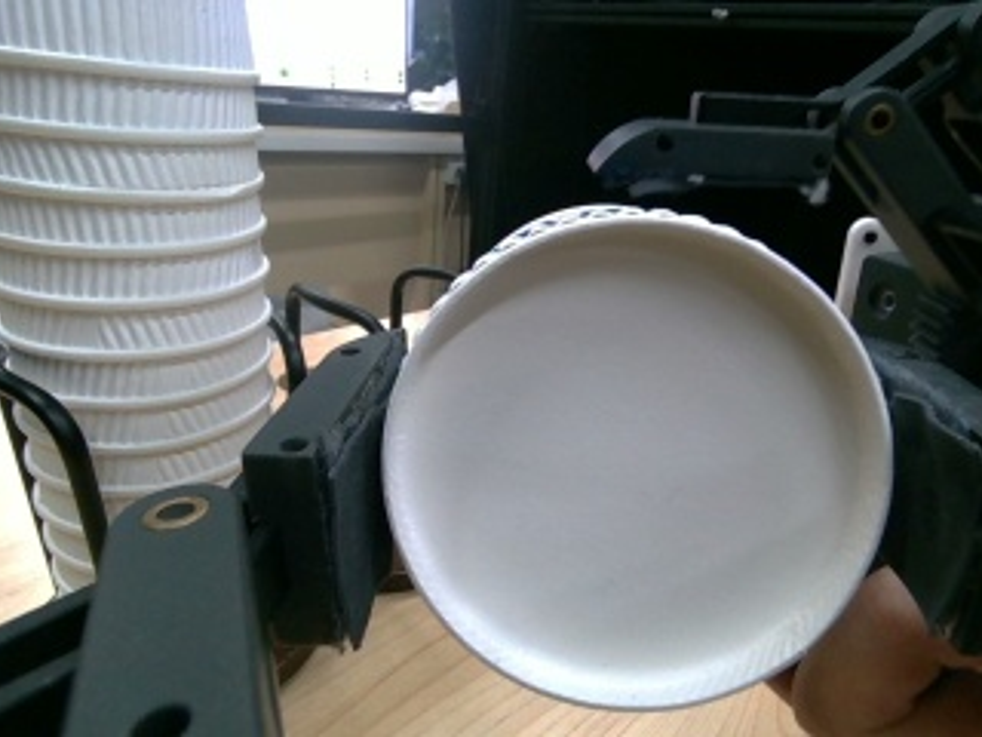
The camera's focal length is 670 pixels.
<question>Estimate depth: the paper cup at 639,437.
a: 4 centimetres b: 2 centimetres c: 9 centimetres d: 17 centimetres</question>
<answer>c: 9 centimetres</answer>
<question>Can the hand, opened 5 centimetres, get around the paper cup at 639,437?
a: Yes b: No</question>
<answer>b: No</answer>
